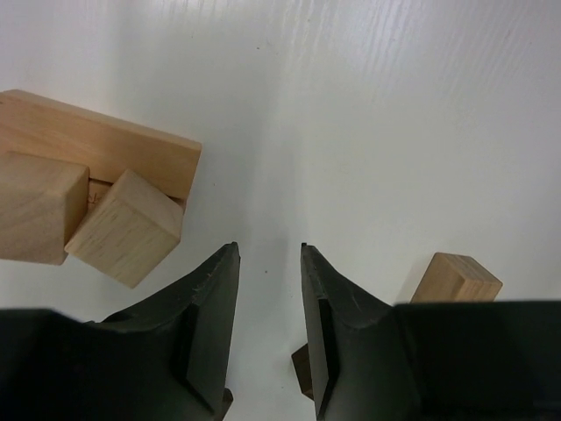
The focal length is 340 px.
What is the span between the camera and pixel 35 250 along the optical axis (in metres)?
0.119

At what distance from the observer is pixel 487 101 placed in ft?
0.588

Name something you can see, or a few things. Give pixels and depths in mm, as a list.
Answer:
- tan bar [104, 145]: 138 mm

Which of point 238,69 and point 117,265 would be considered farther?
point 238,69

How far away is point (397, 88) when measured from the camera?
6.55 inches

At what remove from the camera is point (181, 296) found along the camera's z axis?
9.0cm

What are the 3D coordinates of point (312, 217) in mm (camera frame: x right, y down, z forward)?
(16, 4, 189)

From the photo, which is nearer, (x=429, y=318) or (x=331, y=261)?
(x=429, y=318)

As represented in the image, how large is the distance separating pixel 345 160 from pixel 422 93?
0.050 meters

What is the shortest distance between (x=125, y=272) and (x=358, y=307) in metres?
0.091

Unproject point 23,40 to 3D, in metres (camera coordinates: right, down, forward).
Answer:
(-0.098, -0.064, 0.128)

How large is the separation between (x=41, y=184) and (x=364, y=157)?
0.462ft

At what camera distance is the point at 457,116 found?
0.179 meters

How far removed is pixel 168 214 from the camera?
0.135 metres

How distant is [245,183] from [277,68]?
0.183 feet

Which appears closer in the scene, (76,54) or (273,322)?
(76,54)

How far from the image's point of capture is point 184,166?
14.9cm

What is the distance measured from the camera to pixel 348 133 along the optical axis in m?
0.171
